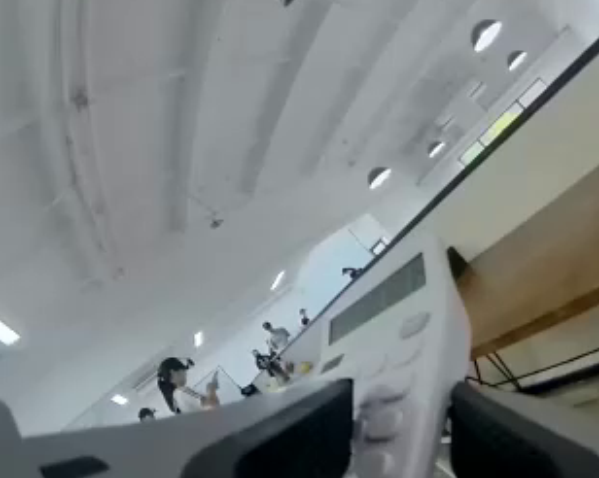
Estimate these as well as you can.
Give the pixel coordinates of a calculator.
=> x=399, y=393
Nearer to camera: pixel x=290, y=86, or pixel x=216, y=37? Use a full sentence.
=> In the comparison between pixel x=290, y=86 and pixel x=216, y=37, the closer to the camera is pixel x=216, y=37.
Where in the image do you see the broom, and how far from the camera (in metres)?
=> I can't spot any broom.
